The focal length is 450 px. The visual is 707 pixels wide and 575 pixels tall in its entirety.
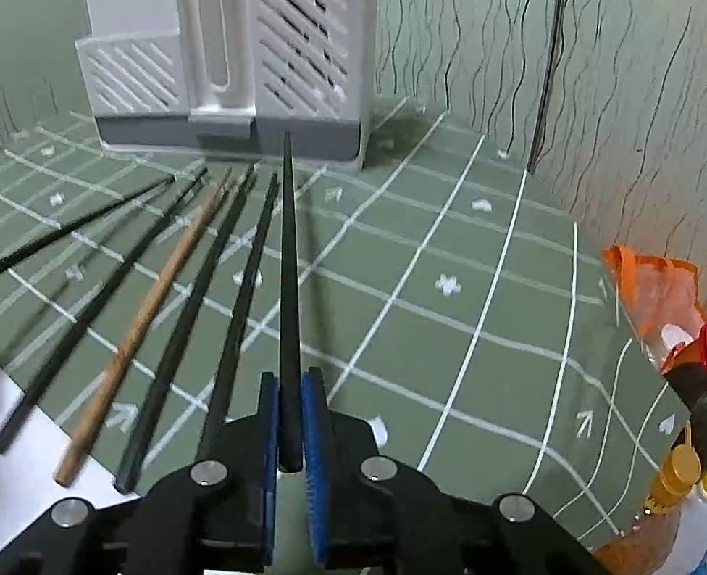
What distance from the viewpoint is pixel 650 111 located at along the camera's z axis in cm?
52.2

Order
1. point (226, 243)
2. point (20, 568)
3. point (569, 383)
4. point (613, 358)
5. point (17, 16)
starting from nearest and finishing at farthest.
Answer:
1. point (20, 568)
2. point (569, 383)
3. point (613, 358)
4. point (226, 243)
5. point (17, 16)

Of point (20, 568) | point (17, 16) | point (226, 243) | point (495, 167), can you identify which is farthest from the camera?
point (17, 16)

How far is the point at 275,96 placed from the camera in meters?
0.295

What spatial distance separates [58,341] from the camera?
0.627 feet

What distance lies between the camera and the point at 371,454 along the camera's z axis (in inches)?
3.54

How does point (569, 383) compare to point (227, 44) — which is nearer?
point (569, 383)

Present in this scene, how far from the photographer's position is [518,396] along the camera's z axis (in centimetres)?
19.0

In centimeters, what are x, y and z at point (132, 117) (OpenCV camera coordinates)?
(-18.0, -14.3, 31.8)

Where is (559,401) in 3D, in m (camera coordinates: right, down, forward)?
(0.099, 0.053, 0.190)

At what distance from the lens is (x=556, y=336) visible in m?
0.215

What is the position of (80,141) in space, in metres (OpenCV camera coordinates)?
(-0.265, -0.146, 0.362)

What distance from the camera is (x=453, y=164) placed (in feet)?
1.155

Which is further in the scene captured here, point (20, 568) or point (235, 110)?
point (235, 110)

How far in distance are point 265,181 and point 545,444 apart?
24.8 cm

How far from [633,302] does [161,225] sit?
2.018ft

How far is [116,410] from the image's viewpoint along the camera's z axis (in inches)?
6.71

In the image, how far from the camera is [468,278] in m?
0.248

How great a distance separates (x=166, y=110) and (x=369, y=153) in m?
0.169

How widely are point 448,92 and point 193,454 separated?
676 millimetres

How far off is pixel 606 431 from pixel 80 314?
0.941ft

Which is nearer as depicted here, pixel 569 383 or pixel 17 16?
pixel 569 383

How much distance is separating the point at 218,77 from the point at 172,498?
304 mm
